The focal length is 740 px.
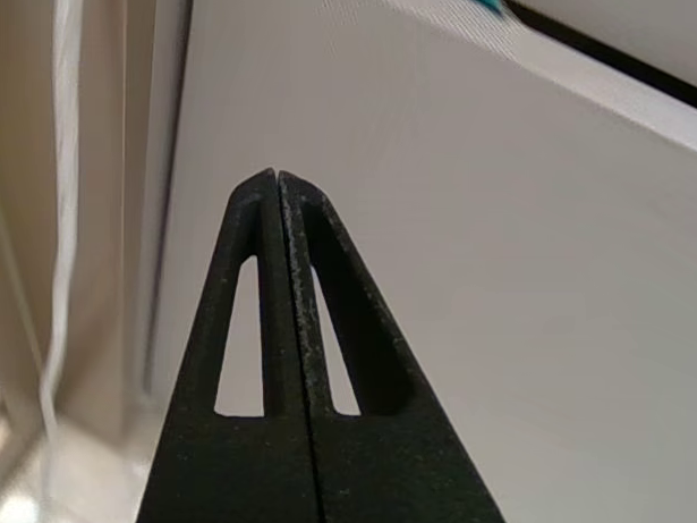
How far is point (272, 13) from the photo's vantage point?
25.4cm

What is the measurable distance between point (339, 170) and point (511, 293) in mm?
95

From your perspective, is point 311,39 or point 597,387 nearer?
point 311,39

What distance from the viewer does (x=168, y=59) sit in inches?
11.48

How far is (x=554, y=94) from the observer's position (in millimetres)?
245

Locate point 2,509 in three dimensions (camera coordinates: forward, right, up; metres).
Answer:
(0.668, -0.333, -0.242)

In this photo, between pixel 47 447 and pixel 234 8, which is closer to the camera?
pixel 234 8

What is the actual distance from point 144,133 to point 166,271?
0.14 meters

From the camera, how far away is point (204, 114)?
1.028 feet

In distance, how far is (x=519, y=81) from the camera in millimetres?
245

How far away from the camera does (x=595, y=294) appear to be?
322mm

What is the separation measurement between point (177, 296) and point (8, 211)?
0.14m

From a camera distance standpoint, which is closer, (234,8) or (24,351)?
(234,8)

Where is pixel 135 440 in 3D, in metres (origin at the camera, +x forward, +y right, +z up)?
(0.716, -0.215, -0.180)

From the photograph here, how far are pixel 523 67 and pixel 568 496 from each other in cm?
33.0

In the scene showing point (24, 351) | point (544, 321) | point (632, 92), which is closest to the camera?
point (632, 92)

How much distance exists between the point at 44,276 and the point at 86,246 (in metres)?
0.06

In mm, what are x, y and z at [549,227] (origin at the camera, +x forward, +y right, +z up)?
(298, 74, 13)

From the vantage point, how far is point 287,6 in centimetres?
25.0

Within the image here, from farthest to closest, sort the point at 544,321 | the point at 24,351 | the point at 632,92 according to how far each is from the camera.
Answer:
the point at 24,351 → the point at 544,321 → the point at 632,92

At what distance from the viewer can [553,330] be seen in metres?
0.35

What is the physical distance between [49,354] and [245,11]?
1.248 feet

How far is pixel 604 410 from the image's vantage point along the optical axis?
1.289ft
